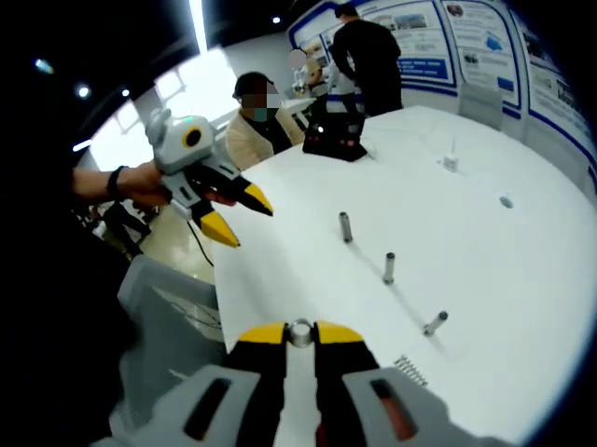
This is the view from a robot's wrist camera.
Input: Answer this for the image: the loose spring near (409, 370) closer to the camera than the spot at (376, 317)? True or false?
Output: True.
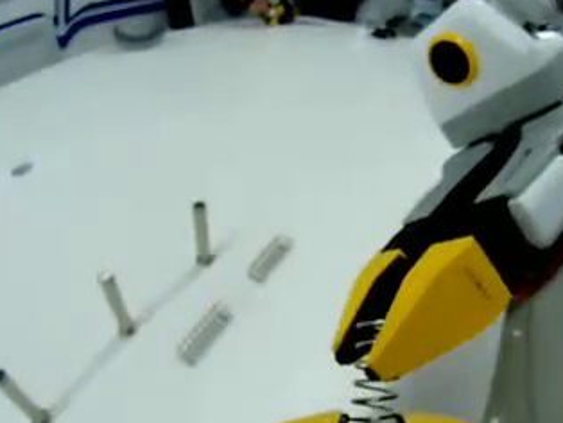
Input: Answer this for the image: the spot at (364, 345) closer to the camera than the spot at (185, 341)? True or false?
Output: True.
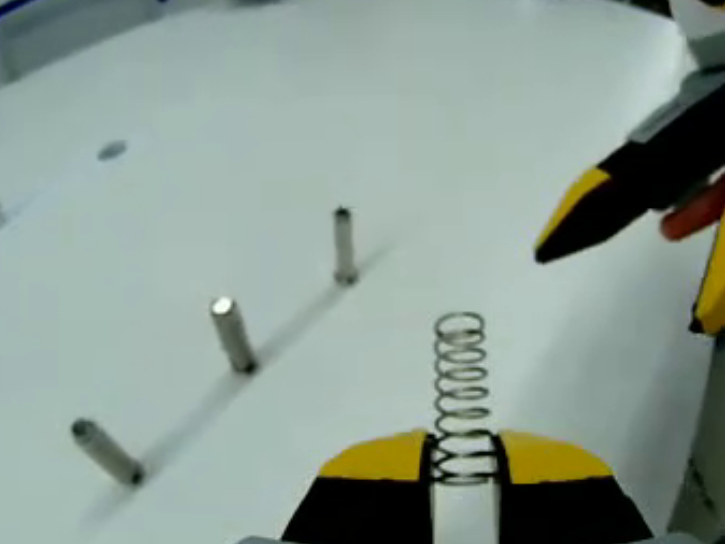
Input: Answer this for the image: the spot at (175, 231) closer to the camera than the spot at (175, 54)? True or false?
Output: True.
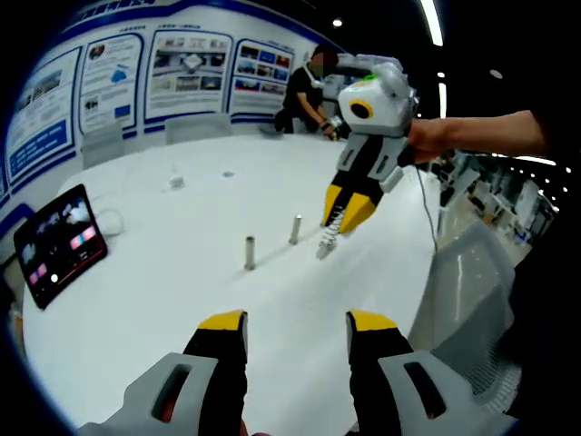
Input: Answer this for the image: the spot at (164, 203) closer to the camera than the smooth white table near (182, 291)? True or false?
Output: False.
